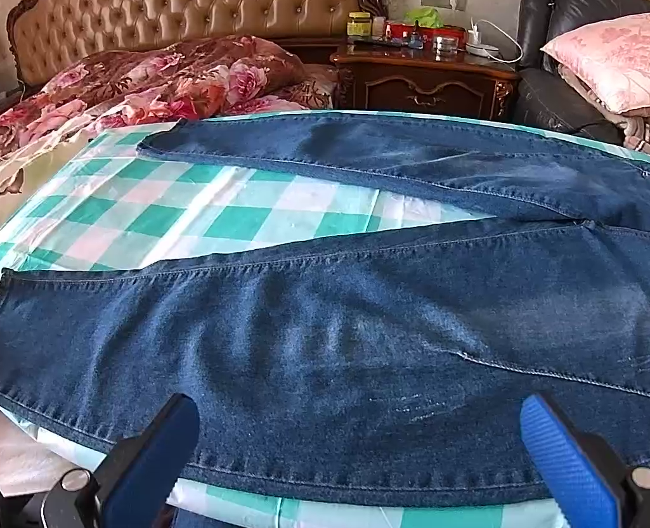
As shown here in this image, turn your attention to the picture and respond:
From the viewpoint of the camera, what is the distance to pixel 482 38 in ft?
3.766

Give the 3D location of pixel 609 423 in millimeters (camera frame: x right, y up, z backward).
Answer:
(183, -102, -187)

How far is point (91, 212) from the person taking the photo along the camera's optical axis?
45.7 centimetres

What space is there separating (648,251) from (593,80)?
2.157 feet

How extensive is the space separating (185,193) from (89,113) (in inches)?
31.96

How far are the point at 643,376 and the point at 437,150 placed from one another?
0.366 metres

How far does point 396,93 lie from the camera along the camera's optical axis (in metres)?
1.123

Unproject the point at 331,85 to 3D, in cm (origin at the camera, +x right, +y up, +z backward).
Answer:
(1.2, 61.9, -126.0)

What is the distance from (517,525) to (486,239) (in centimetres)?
24.8

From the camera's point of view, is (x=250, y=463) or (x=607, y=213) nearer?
(x=250, y=463)

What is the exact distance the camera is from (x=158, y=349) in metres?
0.277

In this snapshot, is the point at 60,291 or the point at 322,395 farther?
the point at 60,291

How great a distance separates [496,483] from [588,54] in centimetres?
102.6

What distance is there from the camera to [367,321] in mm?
278

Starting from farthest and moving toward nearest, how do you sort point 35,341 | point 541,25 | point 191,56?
point 191,56
point 541,25
point 35,341

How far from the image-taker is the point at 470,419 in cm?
21.1

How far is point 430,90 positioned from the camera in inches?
43.13

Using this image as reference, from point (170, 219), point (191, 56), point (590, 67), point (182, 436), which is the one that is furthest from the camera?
point (191, 56)

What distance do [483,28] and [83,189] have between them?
52.47 inches

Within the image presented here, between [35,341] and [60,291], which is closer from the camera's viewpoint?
[35,341]

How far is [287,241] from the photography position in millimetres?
368

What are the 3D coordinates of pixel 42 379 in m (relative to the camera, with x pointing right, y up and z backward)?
(-0.244, -0.092, -0.258)

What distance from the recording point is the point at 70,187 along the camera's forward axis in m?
0.521
